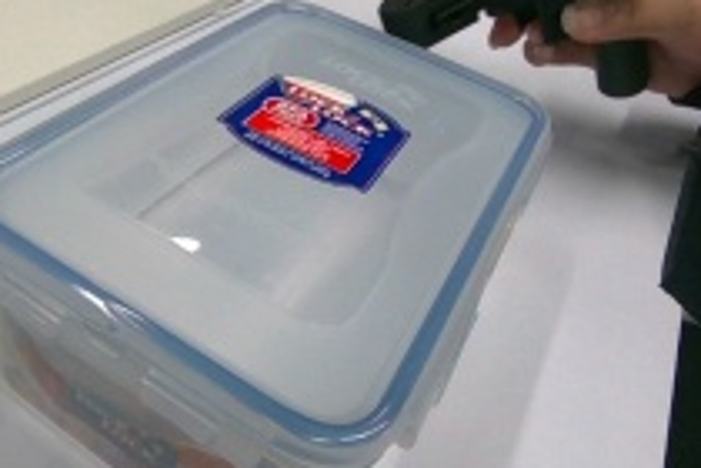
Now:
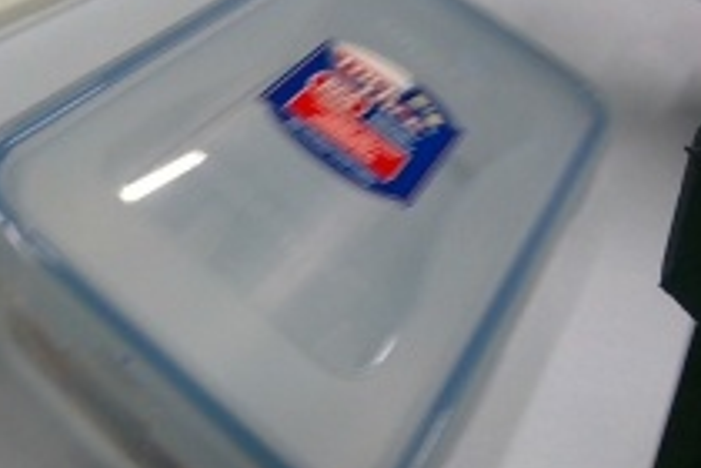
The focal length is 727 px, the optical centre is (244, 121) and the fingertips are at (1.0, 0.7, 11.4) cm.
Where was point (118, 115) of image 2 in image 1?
[92, 141]
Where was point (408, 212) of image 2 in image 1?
[367, 195]
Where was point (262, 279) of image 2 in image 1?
[235, 253]
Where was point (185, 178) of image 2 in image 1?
[157, 183]
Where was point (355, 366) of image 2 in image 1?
[333, 318]
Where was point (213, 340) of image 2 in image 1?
[194, 303]
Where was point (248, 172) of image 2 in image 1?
[214, 174]
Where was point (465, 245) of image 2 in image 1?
[425, 218]
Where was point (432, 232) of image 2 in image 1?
[392, 210]
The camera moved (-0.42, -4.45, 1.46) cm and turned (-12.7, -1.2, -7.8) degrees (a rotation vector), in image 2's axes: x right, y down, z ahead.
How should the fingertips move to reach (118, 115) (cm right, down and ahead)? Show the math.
Same point in image 1: (92, 141)
Lens distortion: small
Without the rotation = (92, 141) rotated by (12.7, 1.2, 7.8) degrees = (114, -42)
Shift in y = -42 - 115 = -157 px
Pixels from centre = -42 - 121 = -163 px
Depth = (focal length * move down - pixels from centre * move ahead) / shift = (727 * (-4.45) - (-163) * 1.46) / (-157) = (-3235.15 - (-237.98)) / (-157) = -2997.17 / (-157) = 19.1 cm
Right of the camera = (x - centre x) * depth / focal length = (118 - 244) * 19.1 / 727 = -3.3 cm
Down from the camera = (y - centre y) * depth / focal length = (115 - 121) * 19.1 / 727 = -0.2 cm
From the fingertips = (right, down, depth) - fingertips = (-3.3, -0.2, 19.1) - (1.0, 0.7, 11.4) = (-4.3, -0.9, 7.7) cm
Is that point where the fingertips would close? no
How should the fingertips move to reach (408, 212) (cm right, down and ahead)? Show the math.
Same point in image 1: (367, 195)
Lens distortion: small
Without the rotation = (367, 195) rotated by (12.7, 1.2, 7.8) degrees = (382, 51)
Shift in y = 51 - 212 = -161 px
Pixels from centre = 51 - 121 = -70 px
Depth = (focal length * move down - pixels from centre * move ahead) / shift = (727 * (-4.45) - (-70) * 1.46) / (-161) = (-3235.15 - (-102.2)) / (-161) = -3132.95 / (-161) = 19.5 cm
Right of the camera = (x - centre x) * depth / focal length = (408 - 244) * 19.5 / 727 = 4.4 cm
Down from the camera = (y - centre y) * depth / focal length = (212 - 121) * 19.5 / 727 = 2.4 cm
From the fingertips = (right, down, depth) - fingertips = (4.4, 2.4, 19.5) - (1.0, 0.7, 11.4) = (3.4, 1.7, 8.1) cm
Is that point where the fingertips would close? no
